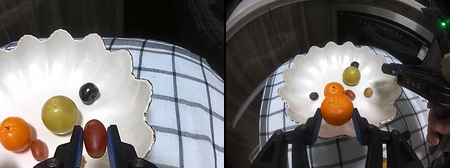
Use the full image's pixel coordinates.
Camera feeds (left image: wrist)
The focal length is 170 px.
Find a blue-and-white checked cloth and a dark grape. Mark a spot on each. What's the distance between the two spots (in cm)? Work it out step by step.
Blue-and-white checked cloth: pixel (188, 114), depth ≈ 21.8 cm
Dark grape: pixel (89, 92), depth ≈ 23.4 cm
Difference in the image plane ≈ 14.8 cm
Depth difference = 23.4 − 21.8 = 1.6 cm
Distance = √(difference in the image plane² + depth difference²) = √(14.8² + 1.6²) = 14.9 cm
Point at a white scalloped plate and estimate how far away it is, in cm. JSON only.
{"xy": [26, 70], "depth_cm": 27.6}
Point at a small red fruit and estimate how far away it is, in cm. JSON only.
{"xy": [38, 149], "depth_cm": 18.6}
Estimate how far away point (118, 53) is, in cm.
22.7
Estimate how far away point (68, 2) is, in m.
0.487
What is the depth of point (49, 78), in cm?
27.7
